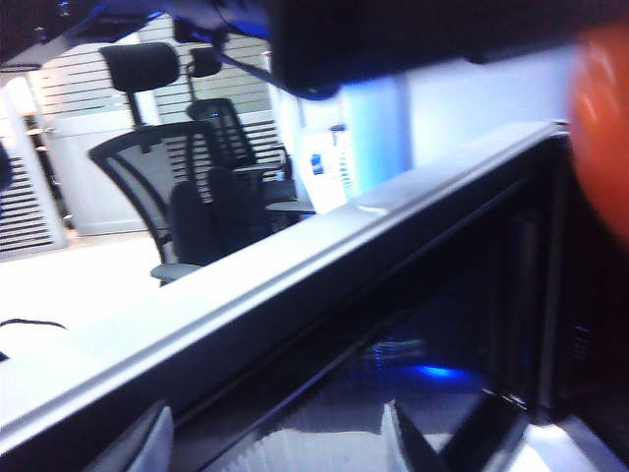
Q: Where along the depth axis is the surface at <46, 443>, counting from the camera?
1. 0.700 m
2. 0.182 m
3. 0.357 m
4. 0.093 m
A: 4
Q: Find the depth of the surface at <219, 237>.
1. 1.437 m
2. 0.686 m
A: 1
Q: Which of these is closer to the viewer: the surface at <485, 92> or the surface at <78, 424>?
1. the surface at <78, 424>
2. the surface at <485, 92>
A: 1
Q: Camera-to-surface at <162, 454> range?
1. 0.051 m
2. 0.093 m
3. 0.169 m
4. 0.028 m
A: 2
Q: How far into the scene is the surface at <597, 263>, counting from the camera?
1. 0.313 m
2. 0.612 m
A: 1
Q: Tell me the distance from the viewpoint to the surface at <525, 202>.
1. 0.134 m
2. 0.061 m
3. 0.295 m
A: 3
